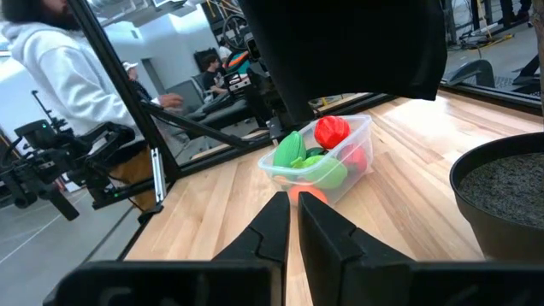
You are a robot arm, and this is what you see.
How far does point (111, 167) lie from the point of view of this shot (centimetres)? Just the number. 85.0
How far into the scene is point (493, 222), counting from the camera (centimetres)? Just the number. 17.1
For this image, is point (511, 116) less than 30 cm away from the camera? no
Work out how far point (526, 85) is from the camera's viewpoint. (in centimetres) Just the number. 84.1
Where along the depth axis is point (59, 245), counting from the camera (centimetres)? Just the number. 310.3
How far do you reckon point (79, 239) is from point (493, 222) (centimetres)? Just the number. 383.5
